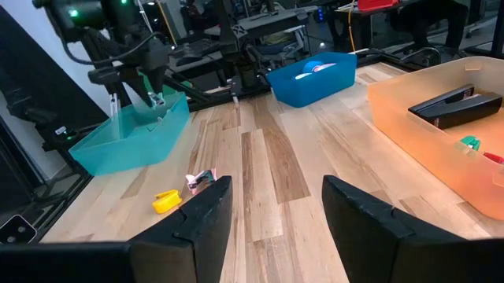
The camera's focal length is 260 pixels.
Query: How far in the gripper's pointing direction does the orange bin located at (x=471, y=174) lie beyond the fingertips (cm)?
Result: Approximately 11.6 cm.
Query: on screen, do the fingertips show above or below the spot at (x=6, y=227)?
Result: Above.
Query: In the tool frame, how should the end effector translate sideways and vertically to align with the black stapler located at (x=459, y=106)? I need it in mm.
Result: Right 280 mm and down 23 mm.
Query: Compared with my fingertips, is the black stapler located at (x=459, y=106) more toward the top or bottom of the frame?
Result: Top.
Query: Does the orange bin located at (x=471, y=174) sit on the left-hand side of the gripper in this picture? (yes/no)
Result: No.
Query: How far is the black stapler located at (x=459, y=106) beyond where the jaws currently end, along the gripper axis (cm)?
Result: Approximately 26.3 cm.
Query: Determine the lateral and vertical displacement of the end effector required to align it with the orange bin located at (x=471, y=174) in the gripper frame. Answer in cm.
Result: Right 19.1 cm and down 5.6 cm.
